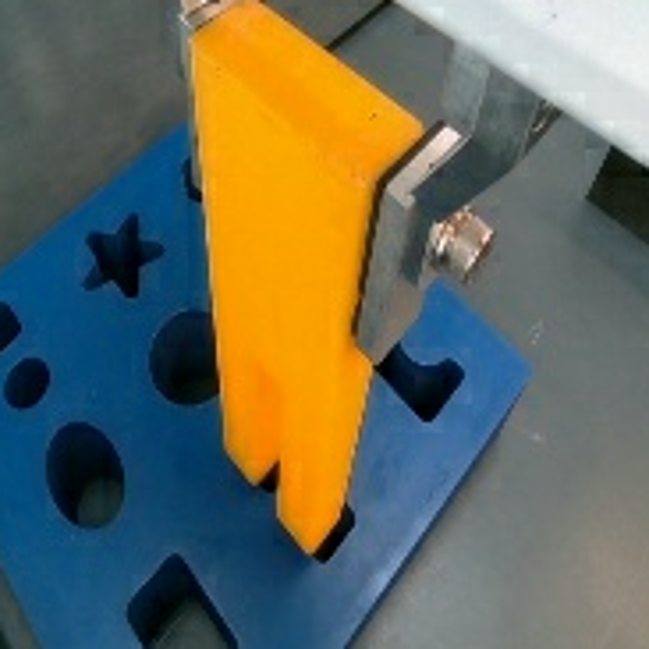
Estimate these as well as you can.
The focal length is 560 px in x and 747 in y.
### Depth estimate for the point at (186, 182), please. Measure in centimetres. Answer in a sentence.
That's 33.0 centimeters.

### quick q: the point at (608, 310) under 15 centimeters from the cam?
Nope

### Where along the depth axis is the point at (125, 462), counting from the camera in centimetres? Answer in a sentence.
The point at (125, 462) sits about 24.7 centimeters away.

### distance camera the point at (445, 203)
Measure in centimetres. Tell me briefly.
Looks like 10.9 centimeters.

